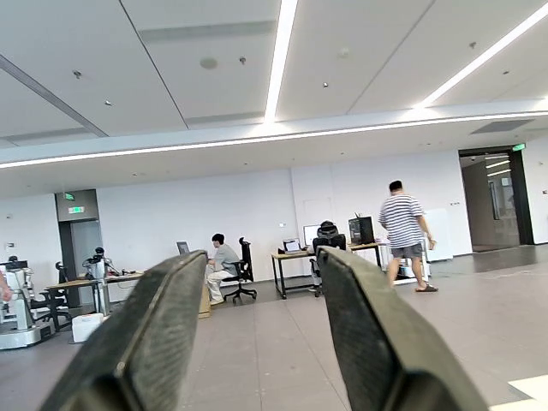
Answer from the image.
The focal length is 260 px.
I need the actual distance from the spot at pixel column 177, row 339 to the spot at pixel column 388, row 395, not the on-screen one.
My estimate is 53 millimeters.
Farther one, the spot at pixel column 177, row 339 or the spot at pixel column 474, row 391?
The spot at pixel column 177, row 339, by depth.
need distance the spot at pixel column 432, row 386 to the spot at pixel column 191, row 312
Approximately 64 millimeters.
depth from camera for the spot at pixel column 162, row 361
Somewhere near 62 millimeters.
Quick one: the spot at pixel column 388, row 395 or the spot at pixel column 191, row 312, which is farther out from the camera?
The spot at pixel column 191, row 312 is the farther one.
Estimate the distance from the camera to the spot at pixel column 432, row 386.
The spot at pixel column 432, row 386 sits about 50 millimeters away.
